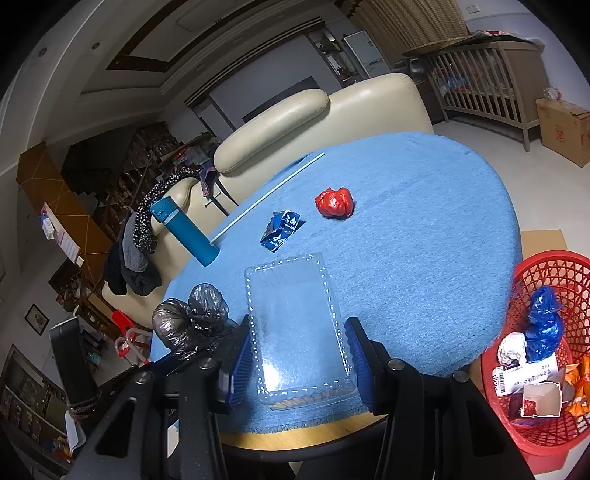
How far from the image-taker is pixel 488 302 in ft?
0.481

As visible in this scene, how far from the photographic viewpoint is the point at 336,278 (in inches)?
11.15

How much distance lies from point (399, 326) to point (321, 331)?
0.336 feet

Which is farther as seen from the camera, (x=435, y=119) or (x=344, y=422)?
(x=435, y=119)

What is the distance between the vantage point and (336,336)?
0.126 m

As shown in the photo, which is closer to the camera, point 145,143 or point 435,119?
point 435,119

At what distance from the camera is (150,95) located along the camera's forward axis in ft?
8.739

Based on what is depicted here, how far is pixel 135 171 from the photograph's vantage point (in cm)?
280.4

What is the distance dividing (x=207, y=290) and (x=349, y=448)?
0.708 ft

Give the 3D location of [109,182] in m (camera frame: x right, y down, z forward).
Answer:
(-3.136, -1.281, 2.633)

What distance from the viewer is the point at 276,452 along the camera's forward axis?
15.6 cm

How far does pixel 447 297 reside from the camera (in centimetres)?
17.8

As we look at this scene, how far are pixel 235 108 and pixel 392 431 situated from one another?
5088 millimetres

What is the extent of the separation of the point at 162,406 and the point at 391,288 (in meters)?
0.224

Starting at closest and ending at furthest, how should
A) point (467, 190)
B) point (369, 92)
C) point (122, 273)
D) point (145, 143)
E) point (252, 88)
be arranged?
point (467, 190) → point (369, 92) → point (122, 273) → point (145, 143) → point (252, 88)

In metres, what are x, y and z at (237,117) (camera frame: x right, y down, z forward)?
(-1.260, -2.943, 3.924)

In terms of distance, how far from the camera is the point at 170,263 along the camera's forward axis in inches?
45.85
